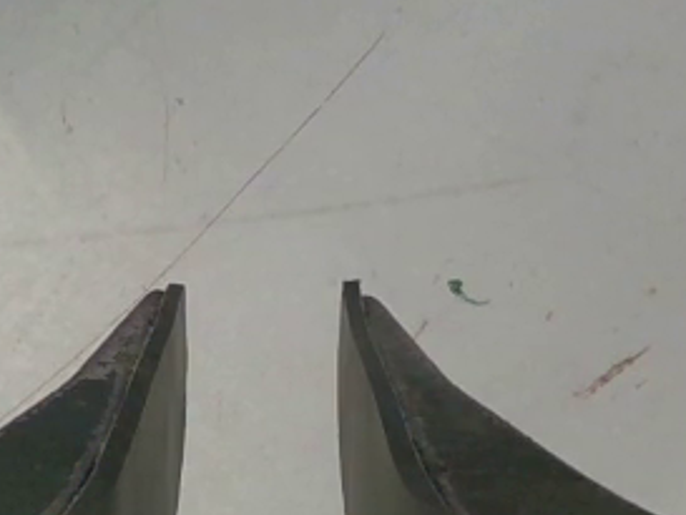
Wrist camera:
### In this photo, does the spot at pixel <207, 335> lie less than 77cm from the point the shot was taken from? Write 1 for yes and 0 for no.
1

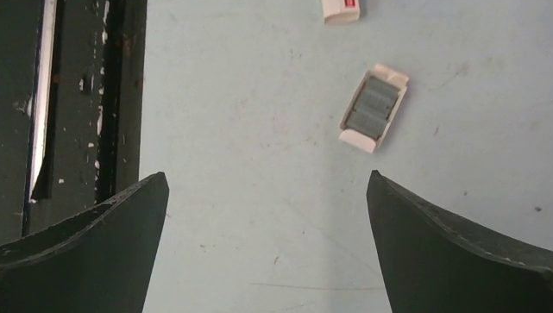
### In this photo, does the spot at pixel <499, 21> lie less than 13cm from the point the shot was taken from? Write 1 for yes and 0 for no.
0

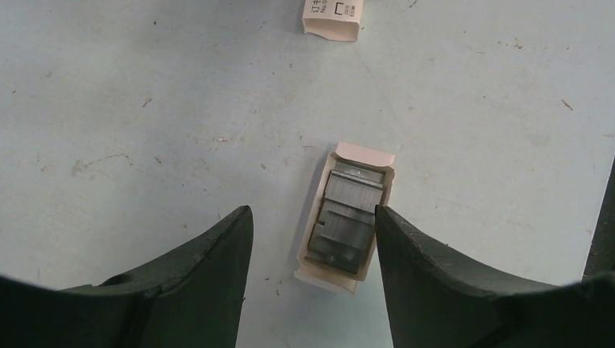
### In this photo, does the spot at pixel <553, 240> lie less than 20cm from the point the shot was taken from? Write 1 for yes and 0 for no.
1

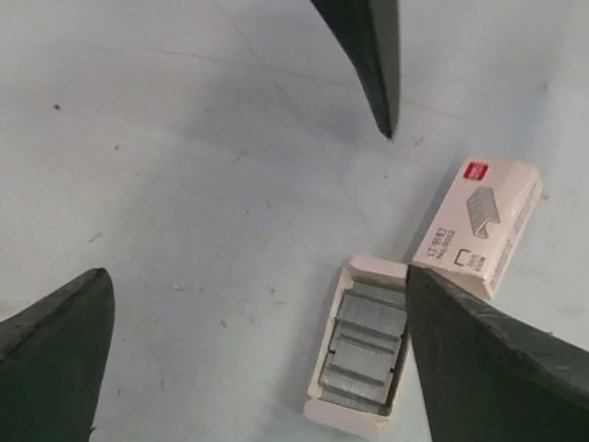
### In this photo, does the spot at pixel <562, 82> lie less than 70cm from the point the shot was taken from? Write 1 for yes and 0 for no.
1

